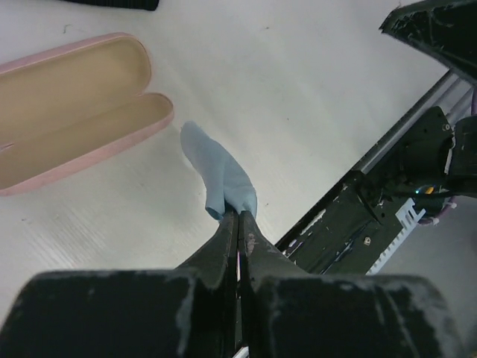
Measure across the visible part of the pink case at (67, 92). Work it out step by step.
True size ≈ 9.2 cm
Edge pixels: (54, 49), (91, 165)
Size in pixels = √((91 - 54)² + (165 - 49)²) = 122 px
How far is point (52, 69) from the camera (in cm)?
22.8
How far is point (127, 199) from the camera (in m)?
0.286
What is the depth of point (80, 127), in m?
0.269
